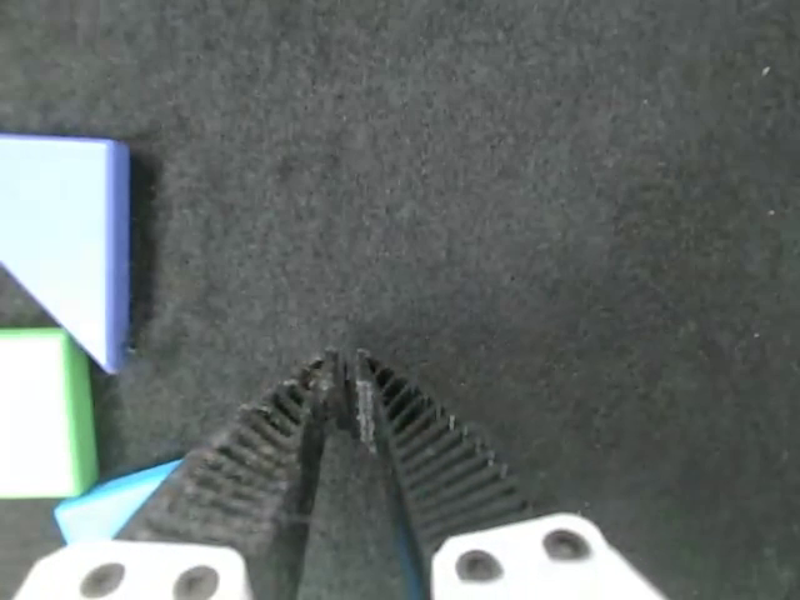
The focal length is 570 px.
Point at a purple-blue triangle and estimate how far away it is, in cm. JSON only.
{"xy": [70, 236], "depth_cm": 11.7}
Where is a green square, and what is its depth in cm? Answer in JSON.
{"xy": [44, 414], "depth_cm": 11.8}
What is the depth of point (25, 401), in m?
0.118
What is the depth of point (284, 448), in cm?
9.5
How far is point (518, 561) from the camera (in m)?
0.074
